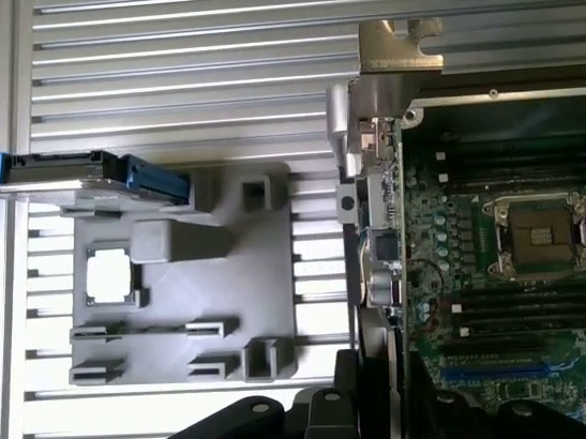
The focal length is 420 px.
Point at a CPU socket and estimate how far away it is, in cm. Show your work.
Location: (541, 229)
Opposite edges: (535, 195), (542, 279)
Apparent size = √((542 - 535)² + (279 - 195)²) = 84 px
Physical size ≈ 7.7 cm
Depth = focal length × physical size / apparent size = 420 × 7.7 / 84 = 38.5 cm
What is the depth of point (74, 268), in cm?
41.5
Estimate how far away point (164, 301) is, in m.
0.409
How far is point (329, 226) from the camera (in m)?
0.415
